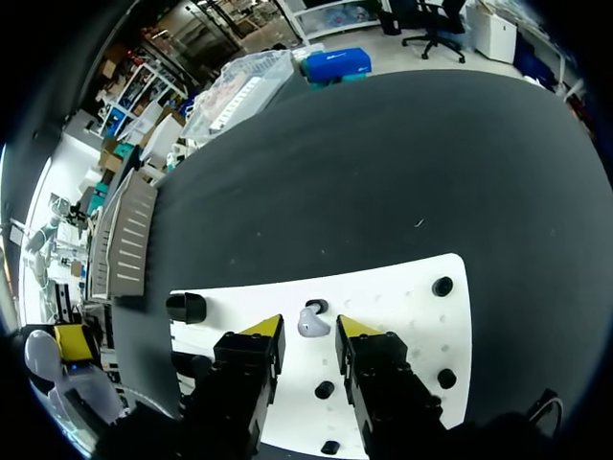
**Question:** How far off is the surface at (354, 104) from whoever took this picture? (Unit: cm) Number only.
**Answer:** 17.8

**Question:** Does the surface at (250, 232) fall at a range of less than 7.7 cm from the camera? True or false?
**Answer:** false

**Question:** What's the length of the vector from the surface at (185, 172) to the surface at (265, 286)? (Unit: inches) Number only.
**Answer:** 10.5

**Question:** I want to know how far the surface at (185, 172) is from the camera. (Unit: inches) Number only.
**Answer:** 11.2

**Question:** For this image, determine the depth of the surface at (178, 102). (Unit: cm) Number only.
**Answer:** 214.0

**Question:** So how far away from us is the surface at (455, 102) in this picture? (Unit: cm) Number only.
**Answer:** 13.3

